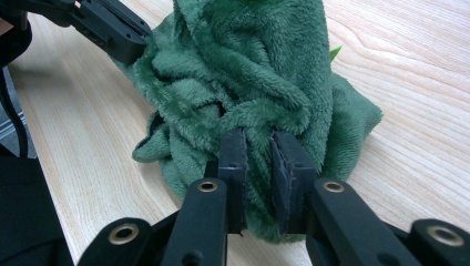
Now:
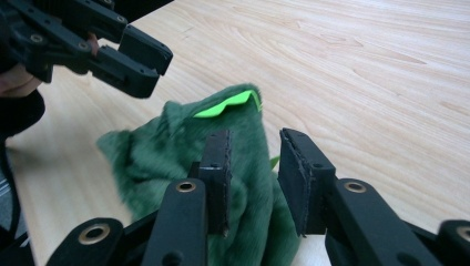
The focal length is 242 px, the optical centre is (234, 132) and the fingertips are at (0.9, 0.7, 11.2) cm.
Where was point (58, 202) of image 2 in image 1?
[70, 126]
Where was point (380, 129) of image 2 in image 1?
[456, 41]
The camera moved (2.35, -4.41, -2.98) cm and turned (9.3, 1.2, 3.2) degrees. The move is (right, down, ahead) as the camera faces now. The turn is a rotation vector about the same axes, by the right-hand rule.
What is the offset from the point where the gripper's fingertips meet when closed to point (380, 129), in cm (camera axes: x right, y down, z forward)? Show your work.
In image 1: (456, 41)
Lens distortion: small
Corrected for the turn = (456, 41) rotated by (-9.3, -1.2, -3.2) degrees = (432, 74)
Shift in y = 74 − 129 = -55 px
Pixels from centre = 74 − 132 = -58 px
Depth = (focal length × move down − pixels from centre × move ahead) / shift = (242 × (-4.41) − (-58) × (-2.98)) / (-55) = (-1067.22 − 172.84) / (-55) = -1240.06 / (-55) = 22.5 cm
Right of the camera = (x − centre x) × depth / focal length = (380 − 234) × 22.5 / 242 = 13.6 cm
Down from the camera = (y − centre y) × depth / focal length = (129 − 132) × 22.5 / 242 = -0.3 cm
Offset = (right, down, depth) − fingertips = (13.6, -0.3, 22.5) − (0.9, 0.7, 11.2) = (12.7, -1.0, 11.3) cm
Would closing now pinch that exact spot? no
